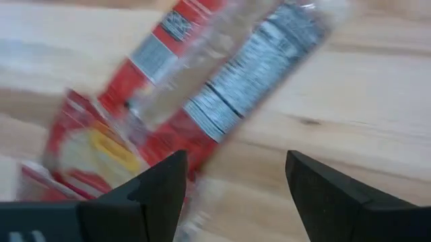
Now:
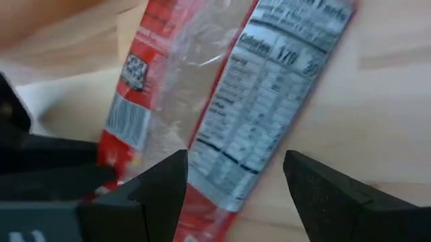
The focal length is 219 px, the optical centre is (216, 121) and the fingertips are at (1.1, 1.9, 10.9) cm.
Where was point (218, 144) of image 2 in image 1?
[221, 92]
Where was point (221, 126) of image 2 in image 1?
[228, 80]
